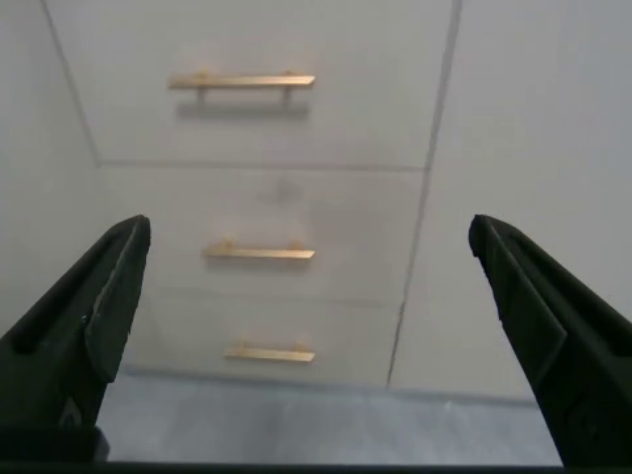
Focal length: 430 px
Estimate the camera's range to the surface at (x=41, y=278). Tell me briefly. Answer: It's roughly 0.651 metres from the lens.
As seen in the photo, which lies farther from the camera: the surface at (x=486, y=439) or the surface at (x=115, y=162)? Tell me briefly. Answer: The more distant is the surface at (x=486, y=439).
Which of these two is further from the camera: the surface at (x=252, y=352), the surface at (x=541, y=34)? Tell me briefly. Answer: the surface at (x=252, y=352)
What's the distance from my viewpoint to the surface at (x=336, y=421)? Tell me briefly. Answer: Depth: 0.771 metres.
Compute the norm of the vector from the surface at (x=115, y=162) to the surface at (x=336, y=421). Tell me briefly. Answer: roughly 0.570 metres
What's the 3D distance the surface at (x=486, y=439) to the surface at (x=252, y=352)? Tell me briefly. Answer: Best guess: 0.425 metres.
What distance is the surface at (x=414, y=224) from the camera at? Tell me briefly. Answer: Estimated at 0.536 metres.
